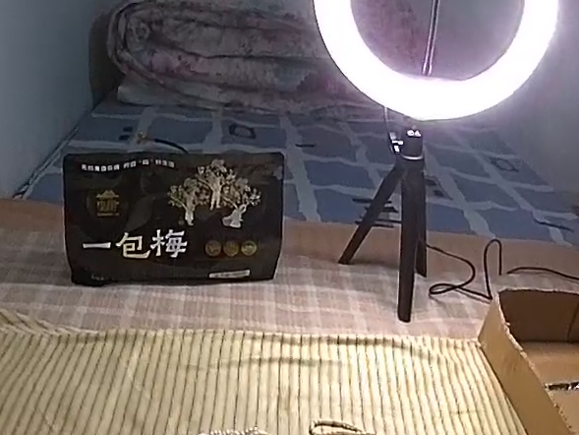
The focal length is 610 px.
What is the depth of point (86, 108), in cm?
129.5
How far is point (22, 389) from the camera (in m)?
0.501
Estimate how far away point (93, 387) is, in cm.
51.4
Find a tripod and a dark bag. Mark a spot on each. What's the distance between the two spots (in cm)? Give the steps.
Tripod: pixel (408, 174), depth ≈ 61.6 cm
Dark bag: pixel (141, 218), depth ≈ 63.5 cm
Difference in the image plane ≈ 28.9 cm
Depth difference = 63.5 − 61.6 = 1.9 cm
Distance = √(difference in the image plane² + depth difference²) = √(28.9² + 1.9²) = 29.0 cm
